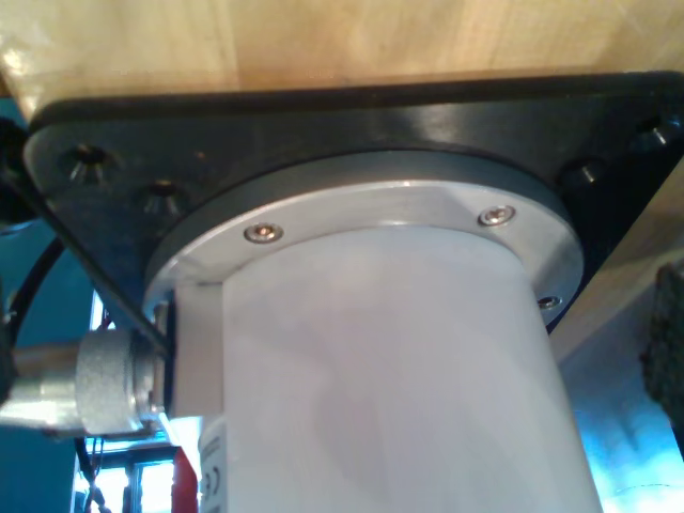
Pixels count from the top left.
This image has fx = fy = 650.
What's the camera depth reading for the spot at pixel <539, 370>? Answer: 15.2 centimetres from the camera.
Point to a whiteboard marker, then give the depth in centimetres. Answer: I don't see the whiteboard marker anywhere in the frame.
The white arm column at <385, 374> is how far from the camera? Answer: It's about 14.5 centimetres away.
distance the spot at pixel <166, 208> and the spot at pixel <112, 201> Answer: I'd say 1.2 centimetres.
